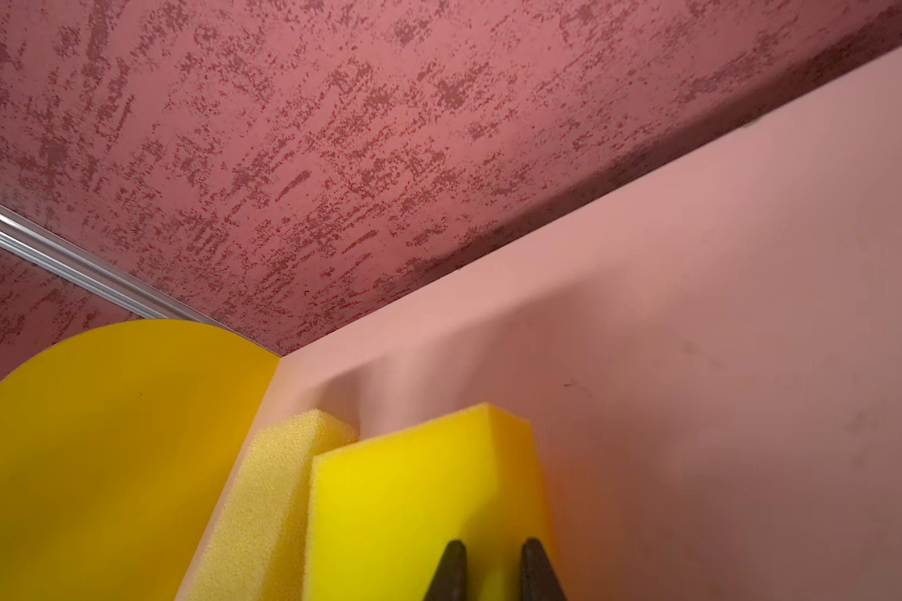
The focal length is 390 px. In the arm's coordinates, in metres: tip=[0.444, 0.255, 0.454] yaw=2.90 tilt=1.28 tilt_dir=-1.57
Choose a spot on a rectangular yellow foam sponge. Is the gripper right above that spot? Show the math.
Rectangular yellow foam sponge: at (442, 481)
Going straight down, the gripper lands at: (483, 564)
Error right in the image: about -0.005 m
Error up in the image: about 0.016 m
Image right, in the arm's axes = (cos(yaw), sin(yaw)) = (cos(2.90), sin(2.90)) = (-0.971, 0.239)
Image up, in the arm's axes = (-sin(yaw), cos(yaw)) = (-0.239, -0.971)
Move = error right * image right + error up * image up = -0.005 * (-0.971, 0.239) + 0.016 * (-0.239, -0.971) = (0.001, -0.017) m
Goal = tip + move = (0.444, 0.255) + (0.001, -0.017) = (0.445, 0.238) m
Length of the move = sqrt(0.001^2 + (-0.017)^2) = 0.017 m
Lined up (within 0.02 m)? 0.017 < 0.02, so yes
